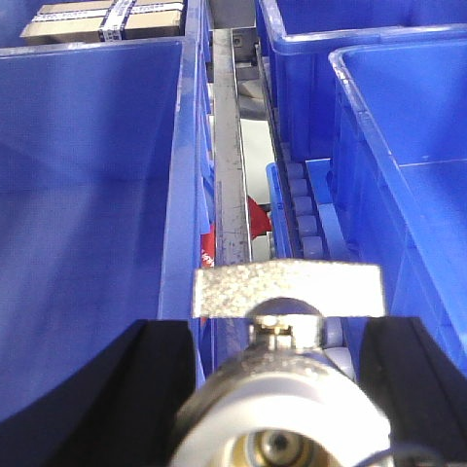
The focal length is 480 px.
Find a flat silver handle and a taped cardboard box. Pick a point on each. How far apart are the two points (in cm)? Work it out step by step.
Flat silver handle: at (289, 290), depth ≈ 11.6 cm
Taped cardboard box: at (106, 19), depth ≈ 75.3 cm
Difference across the image ≈ 40.7 cm
Depth difference = 75.3 - 11.6 = 63.7 cm
Total distance = √(difference across the image² + depth difference²) = √(40.7² + 63.7²) = 75.6 cm
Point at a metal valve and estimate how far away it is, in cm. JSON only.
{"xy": [285, 419], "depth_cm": 8.6}
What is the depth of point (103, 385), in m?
0.083
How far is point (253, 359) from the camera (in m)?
0.101
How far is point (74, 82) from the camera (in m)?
0.506
